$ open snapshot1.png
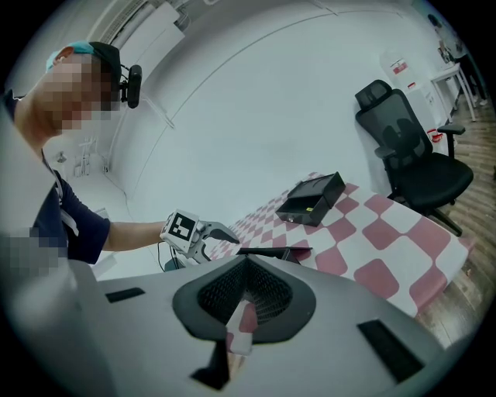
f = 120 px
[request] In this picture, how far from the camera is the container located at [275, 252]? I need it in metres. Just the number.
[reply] 0.264
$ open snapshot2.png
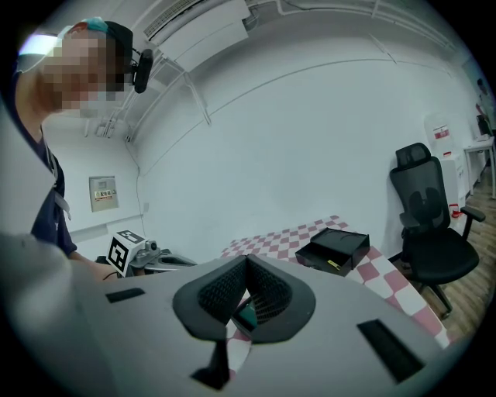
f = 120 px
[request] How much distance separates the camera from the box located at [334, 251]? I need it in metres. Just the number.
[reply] 0.381
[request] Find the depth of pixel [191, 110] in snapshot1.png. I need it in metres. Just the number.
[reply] 0.977
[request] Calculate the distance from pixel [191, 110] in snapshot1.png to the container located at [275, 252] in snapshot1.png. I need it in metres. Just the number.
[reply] 1.411
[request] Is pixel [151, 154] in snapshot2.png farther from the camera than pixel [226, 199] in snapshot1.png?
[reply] yes
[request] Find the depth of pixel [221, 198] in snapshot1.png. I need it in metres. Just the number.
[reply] 1.167
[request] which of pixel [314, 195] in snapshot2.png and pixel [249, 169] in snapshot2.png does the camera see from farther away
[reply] pixel [249, 169] in snapshot2.png
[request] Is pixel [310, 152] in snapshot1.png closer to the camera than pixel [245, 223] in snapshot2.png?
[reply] yes
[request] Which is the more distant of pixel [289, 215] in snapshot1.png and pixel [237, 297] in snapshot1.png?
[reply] pixel [289, 215] in snapshot1.png
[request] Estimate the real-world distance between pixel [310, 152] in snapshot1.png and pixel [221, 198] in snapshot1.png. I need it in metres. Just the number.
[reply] 0.917
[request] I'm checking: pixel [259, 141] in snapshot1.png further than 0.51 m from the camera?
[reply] yes
